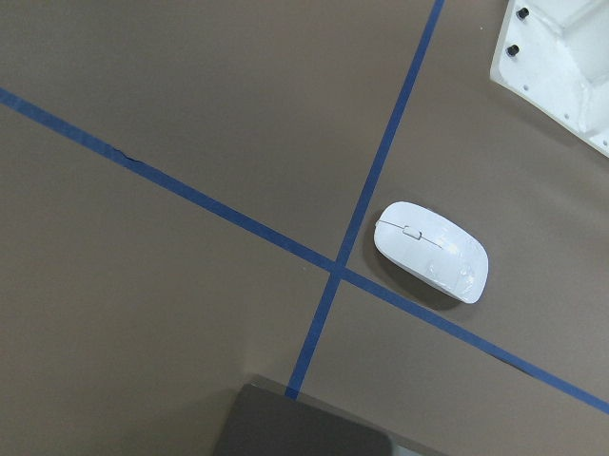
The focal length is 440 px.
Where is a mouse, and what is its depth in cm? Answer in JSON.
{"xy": [423, 242], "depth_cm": 36.6}
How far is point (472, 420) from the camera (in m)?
0.37
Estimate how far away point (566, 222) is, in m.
0.45
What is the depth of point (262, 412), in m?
0.29
